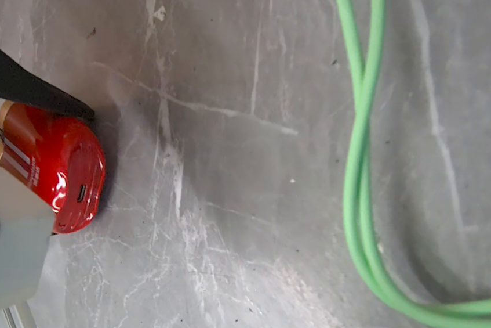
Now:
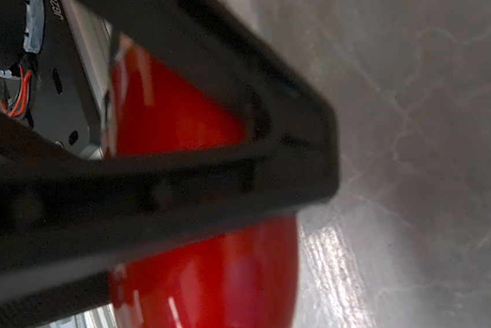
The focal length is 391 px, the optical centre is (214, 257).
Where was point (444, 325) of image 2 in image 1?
[156, 306]
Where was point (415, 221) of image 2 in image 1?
[126, 240]
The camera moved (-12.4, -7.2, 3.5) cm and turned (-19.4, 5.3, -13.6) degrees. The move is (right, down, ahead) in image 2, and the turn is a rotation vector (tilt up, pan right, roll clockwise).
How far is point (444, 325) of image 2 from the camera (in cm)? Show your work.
Match in image 1: (156, 306)
Lens distortion: small
With the camera's turn undone = (156, 306) rotated by (19.4, -5.3, 13.6) degrees = (123, 153)
Shift in x = 123 − 444 = -321 px
Pixels from centre = 123 − 214 = -91 px
Depth = (focal length × move right − pixels from centre × move ahead) / shift = (391 × (-12.4) − (-91) × 3.5) / (-321) = (-4848.4 − (-318.5)) / (-321) = -4529.9 / (-321) = 14.1 cm
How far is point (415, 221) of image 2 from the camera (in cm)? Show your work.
Match in image 1: (126, 240)
Lens distortion: small
With the camera's turn undone = (126, 240) rotated by (19.4, -5.3, 13.6) degrees = (102, 71)
Shift in x = 102 − 415 = -313 px
Pixels from centre = 102 − 214 = -112 px
Depth = (focal length × move right − pixels from centre × move ahead) / shift = (391 × (-12.4) − (-112) × 3.5) / (-313) = (-4848.4 − (-392)) / (-313) = -4456.4 / (-313) = 14.2 cm
